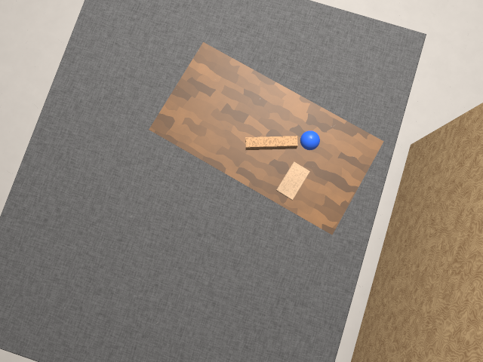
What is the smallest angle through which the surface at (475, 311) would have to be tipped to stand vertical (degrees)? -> 0
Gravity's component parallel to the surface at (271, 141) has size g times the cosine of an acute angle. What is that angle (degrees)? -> 90
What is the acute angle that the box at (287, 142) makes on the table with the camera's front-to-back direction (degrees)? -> 87
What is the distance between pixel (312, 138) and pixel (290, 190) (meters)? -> 0.11
